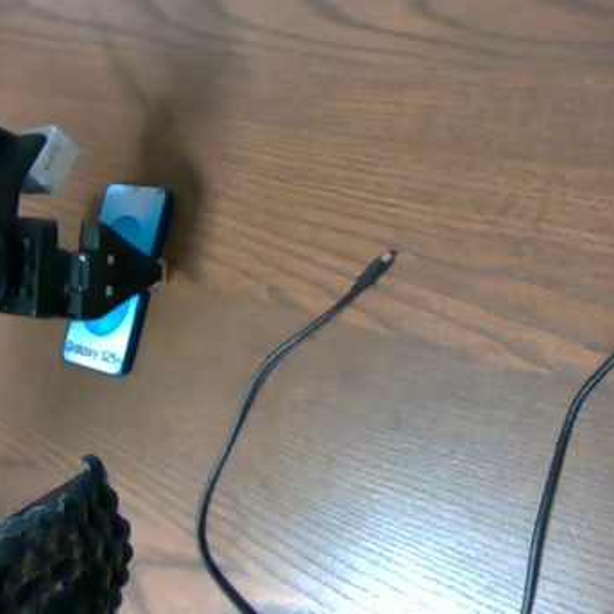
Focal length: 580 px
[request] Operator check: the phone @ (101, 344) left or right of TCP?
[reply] left
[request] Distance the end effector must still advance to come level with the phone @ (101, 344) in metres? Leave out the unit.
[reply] 0.328
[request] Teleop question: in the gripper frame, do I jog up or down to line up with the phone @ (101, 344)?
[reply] down
